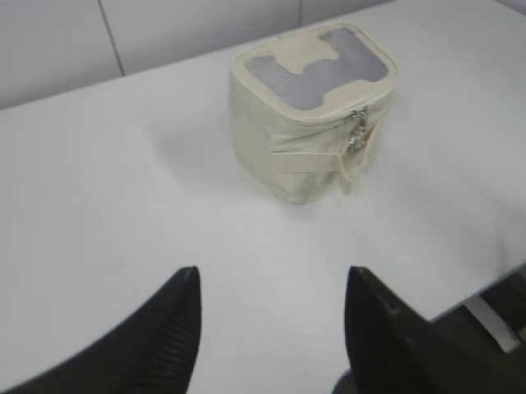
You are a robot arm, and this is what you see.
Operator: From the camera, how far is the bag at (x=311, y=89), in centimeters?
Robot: about 37.9 cm
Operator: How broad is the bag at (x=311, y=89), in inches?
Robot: about 7.5 in
